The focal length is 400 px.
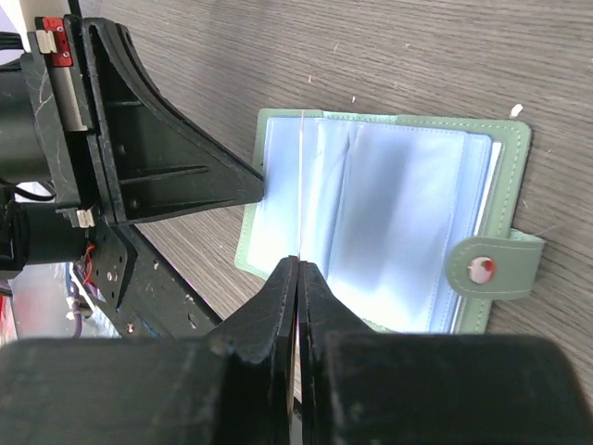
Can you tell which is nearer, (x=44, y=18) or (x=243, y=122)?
(x=44, y=18)

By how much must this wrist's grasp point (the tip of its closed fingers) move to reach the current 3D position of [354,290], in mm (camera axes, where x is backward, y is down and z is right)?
(-54, 17, 30)

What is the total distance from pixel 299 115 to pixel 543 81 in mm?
124

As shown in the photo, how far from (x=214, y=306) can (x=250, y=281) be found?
0.154 feet

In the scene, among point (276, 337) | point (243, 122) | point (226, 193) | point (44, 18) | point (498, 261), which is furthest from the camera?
point (243, 122)

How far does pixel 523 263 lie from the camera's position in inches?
5.64

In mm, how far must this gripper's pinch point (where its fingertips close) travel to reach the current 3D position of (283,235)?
87

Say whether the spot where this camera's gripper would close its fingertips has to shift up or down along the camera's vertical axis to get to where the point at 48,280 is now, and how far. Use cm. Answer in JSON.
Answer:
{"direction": "down", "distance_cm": 6.0}

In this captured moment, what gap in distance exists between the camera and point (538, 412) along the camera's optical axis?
0.098 feet

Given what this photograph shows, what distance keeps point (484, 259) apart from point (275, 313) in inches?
3.28

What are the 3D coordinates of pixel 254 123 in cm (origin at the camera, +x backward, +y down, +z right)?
(-26.3, -6.4, -2.7)

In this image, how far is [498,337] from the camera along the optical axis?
0.112 ft

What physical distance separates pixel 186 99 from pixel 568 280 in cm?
27.9

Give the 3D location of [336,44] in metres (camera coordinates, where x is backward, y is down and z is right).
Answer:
(-0.217, -0.097, 0.022)

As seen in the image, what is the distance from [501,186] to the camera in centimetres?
16.0

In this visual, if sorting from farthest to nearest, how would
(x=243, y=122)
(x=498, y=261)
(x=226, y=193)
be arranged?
(x=243, y=122)
(x=226, y=193)
(x=498, y=261)

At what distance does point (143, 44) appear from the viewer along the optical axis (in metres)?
0.36

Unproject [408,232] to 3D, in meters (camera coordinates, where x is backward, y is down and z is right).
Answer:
(-0.184, 0.004, 0.052)

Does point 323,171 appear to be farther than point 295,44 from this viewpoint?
No

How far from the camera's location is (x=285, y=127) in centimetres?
23.6

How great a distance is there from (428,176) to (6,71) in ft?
0.68

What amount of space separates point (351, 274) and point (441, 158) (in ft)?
0.24

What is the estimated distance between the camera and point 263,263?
0.812 ft

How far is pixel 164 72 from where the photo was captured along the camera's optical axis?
0.34 metres

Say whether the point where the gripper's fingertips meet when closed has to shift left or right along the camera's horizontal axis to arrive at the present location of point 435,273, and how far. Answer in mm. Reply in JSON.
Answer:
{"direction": "right", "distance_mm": 62}

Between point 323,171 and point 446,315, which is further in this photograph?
point 323,171

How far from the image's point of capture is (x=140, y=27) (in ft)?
1.20
